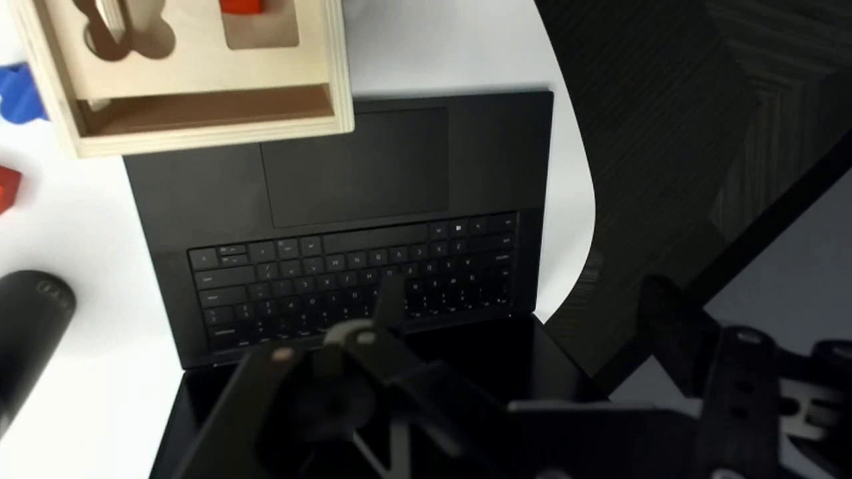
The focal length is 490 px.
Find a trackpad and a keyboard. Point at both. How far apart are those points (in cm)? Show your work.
Trackpad: pixel (368, 173), depth ≈ 41.0 cm
Keyboard: pixel (282, 287), depth ≈ 42.9 cm
Difference across the image ≈ 12.4 cm
Depth difference = 42.9 - 41.0 = 1.9 cm
Straight-line distance = sqrt(difference across the image^2 + depth difference^2) = sqrt(12.4^2 + 1.9^2) = 12.5 cm
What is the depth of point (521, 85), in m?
0.420
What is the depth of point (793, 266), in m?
1.558
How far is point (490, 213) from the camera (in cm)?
46.0
